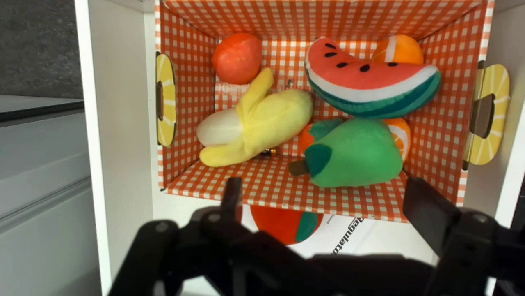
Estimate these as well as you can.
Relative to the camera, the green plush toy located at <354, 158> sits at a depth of 24.7 centimetres.
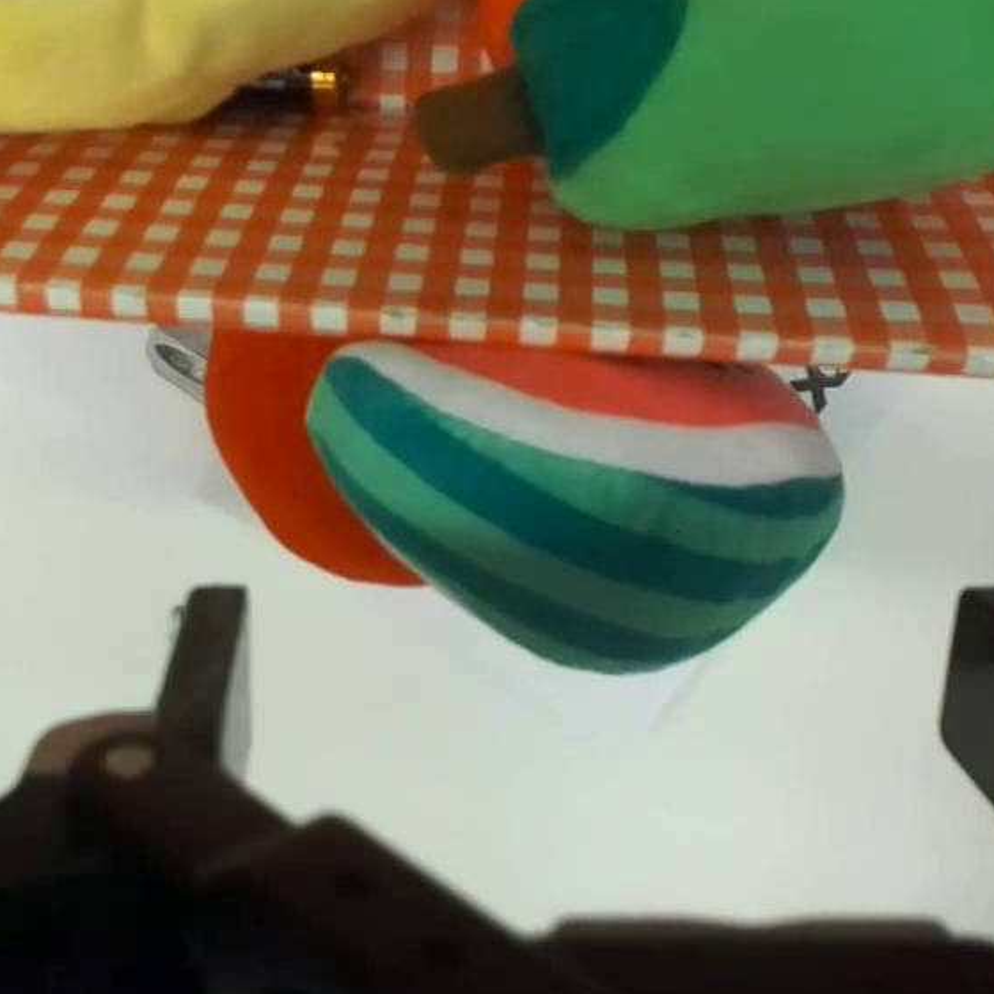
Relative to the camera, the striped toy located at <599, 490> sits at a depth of 18.5 centimetres.
